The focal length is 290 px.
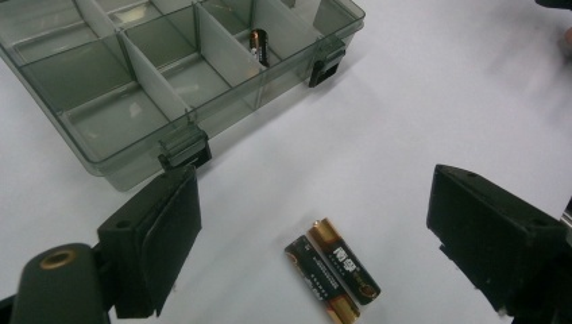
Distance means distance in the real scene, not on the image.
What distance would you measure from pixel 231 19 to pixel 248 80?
7.8 centimetres

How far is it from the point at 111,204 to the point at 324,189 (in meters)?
0.12

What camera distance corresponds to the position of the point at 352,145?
209mm

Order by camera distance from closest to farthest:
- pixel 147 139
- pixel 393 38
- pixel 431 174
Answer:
pixel 147 139 < pixel 431 174 < pixel 393 38

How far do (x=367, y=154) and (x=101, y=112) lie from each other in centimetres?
17.4

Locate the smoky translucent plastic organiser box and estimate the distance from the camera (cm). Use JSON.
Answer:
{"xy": [135, 87], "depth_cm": 18.8}

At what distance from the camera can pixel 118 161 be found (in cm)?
12.8

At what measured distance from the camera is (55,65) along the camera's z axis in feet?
0.47

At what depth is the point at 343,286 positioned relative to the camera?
6.14 inches

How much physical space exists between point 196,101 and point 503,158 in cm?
24.4

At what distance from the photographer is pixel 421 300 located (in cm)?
17.4

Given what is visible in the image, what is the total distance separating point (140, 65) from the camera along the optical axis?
16.1 centimetres

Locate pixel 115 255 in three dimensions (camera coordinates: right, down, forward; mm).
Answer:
(-36, 20, 61)

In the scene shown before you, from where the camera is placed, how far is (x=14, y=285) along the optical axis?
0.13 metres

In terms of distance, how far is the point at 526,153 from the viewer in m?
0.24

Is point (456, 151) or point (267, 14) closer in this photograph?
point (267, 14)

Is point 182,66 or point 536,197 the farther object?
point 536,197

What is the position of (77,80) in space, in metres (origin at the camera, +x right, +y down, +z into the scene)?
(-0.114, -0.045, 0.159)
